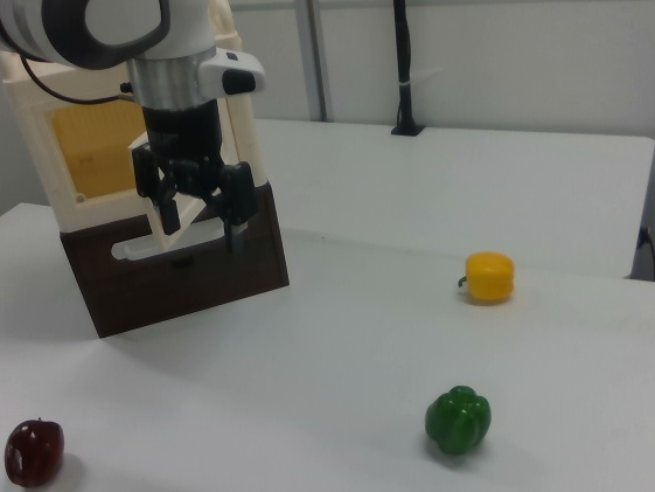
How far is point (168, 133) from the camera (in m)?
0.704
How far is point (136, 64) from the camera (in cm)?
67.0
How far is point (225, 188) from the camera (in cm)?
76.7
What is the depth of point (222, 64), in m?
0.683
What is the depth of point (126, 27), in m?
0.591
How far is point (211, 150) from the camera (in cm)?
72.8
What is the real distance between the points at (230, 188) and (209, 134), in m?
0.058
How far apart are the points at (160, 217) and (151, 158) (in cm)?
7.4
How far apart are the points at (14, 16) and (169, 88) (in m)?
0.143
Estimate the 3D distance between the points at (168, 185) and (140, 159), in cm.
4.5
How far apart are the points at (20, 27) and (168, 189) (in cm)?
23.0
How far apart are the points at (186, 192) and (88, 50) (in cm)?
21.4
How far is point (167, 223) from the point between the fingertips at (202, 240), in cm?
4.6
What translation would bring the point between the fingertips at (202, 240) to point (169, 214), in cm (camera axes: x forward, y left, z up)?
0.6, 3.9, 3.0
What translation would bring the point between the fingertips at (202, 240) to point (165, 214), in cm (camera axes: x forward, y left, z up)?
-0.1, 4.3, 2.9
